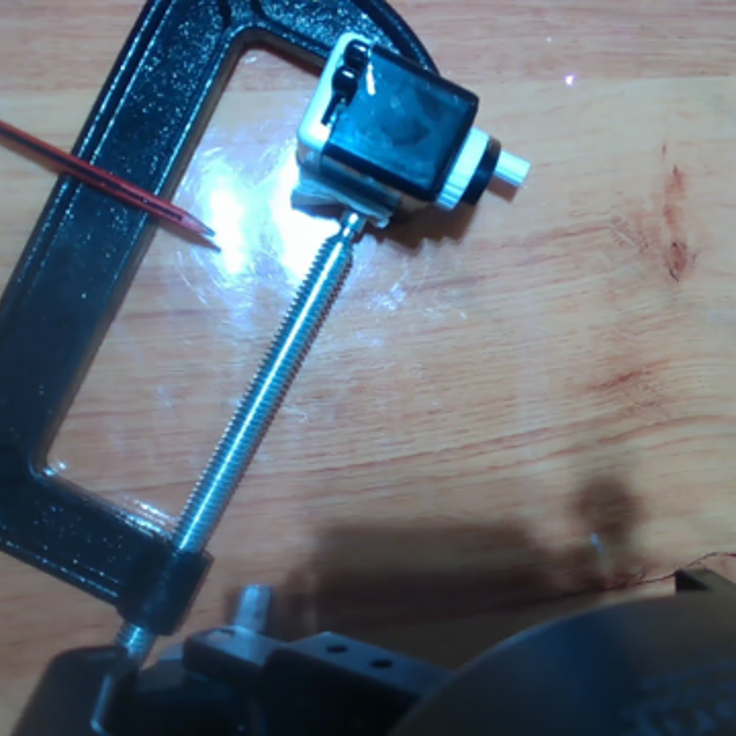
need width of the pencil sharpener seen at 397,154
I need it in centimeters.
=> approx. 7.5 centimeters
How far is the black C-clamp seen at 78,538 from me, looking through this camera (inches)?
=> approx. 16.4 inches
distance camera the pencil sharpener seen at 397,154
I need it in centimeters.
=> approx. 34.2 centimeters
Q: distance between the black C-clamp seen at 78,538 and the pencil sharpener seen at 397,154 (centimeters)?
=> approx. 21.9 centimeters
